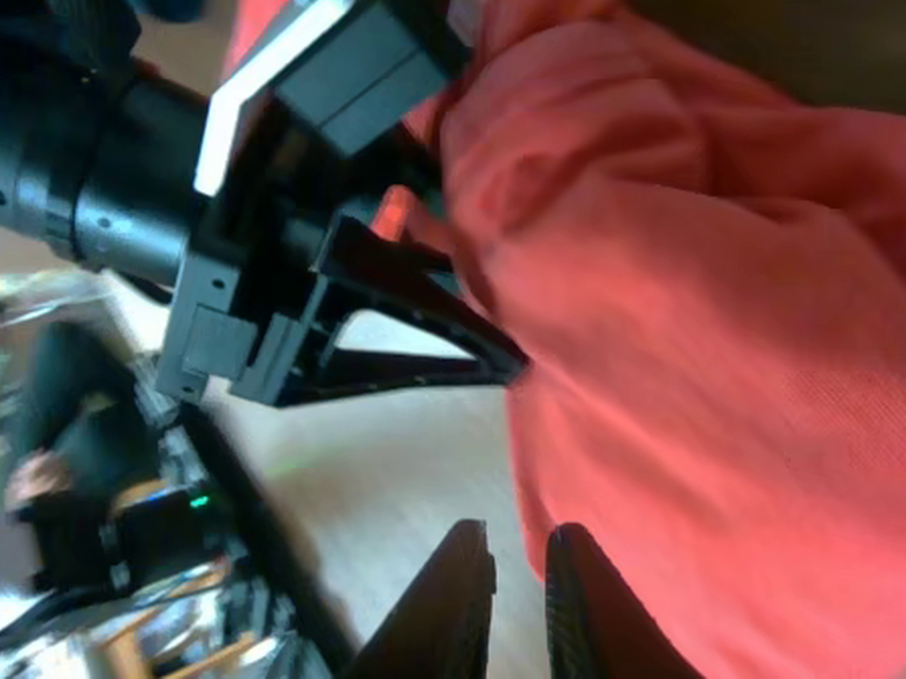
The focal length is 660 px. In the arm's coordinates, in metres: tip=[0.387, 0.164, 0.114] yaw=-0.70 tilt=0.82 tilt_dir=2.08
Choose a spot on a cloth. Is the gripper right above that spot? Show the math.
Cloth: pixel (787, 300)
Going straight down, the gripper lands at: (764, 425)
Gap right in the image ≈ 0.002 m
Gap up in the image ≈ 0.029 m
Image right, in the arm's axes = (cos(yaw), sin(yaw)) = (cos(-0.70), sin(-0.70)) = (0.765, -0.644)
Image up, in the arm's axes = (-sin(yaw), cos(yaw)) = (0.644, 0.765)
Move = gap right · image right + gap up · image up = 0.002 · (0.765, -0.644) + 0.029 · (0.644, 0.765) = (0.020, 0.021) m
Target = tip + move = (0.387, 0.164) + (0.020, 0.021) = (0.407, 0.185) m
Distance to move = √(0.020² + 0.021²) = 0.029 m
Lined up (within 0.02 m)? 0.029 ≥ 0.02, so no
